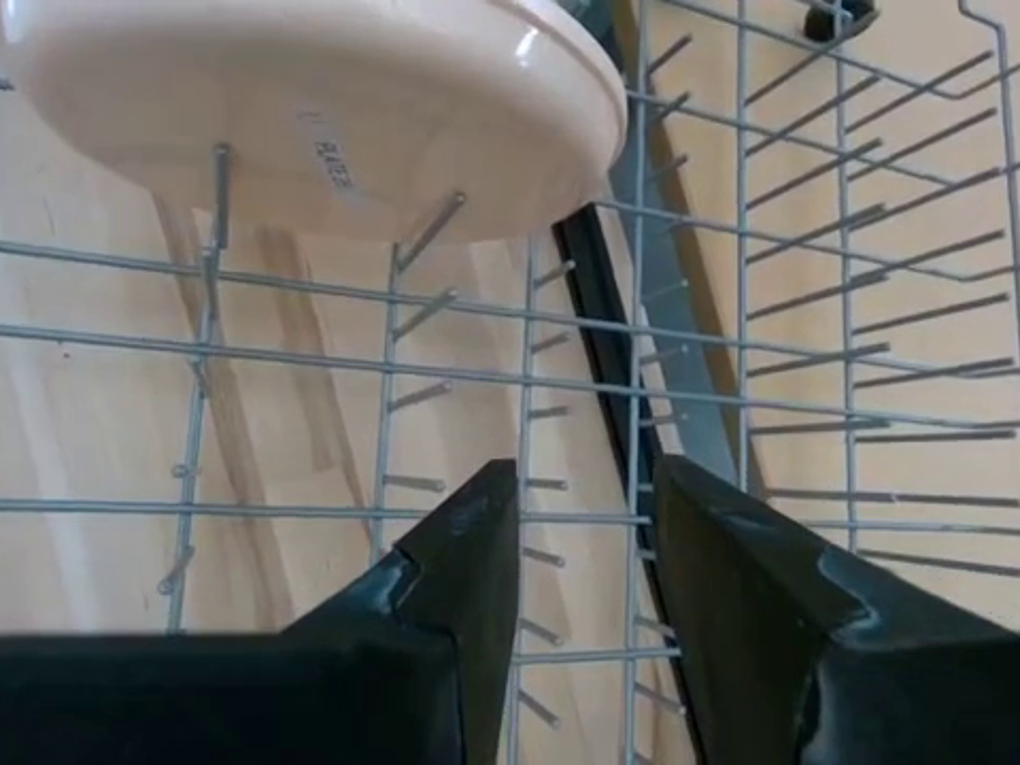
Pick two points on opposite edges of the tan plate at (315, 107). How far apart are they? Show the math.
Real size ~ 15.9 cm
Opposite edges: (47, 122), (627, 122)
Size in the image = 627 - 47 = 580 px
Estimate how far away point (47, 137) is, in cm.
31.1
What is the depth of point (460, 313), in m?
0.37
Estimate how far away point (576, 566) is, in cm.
37.2
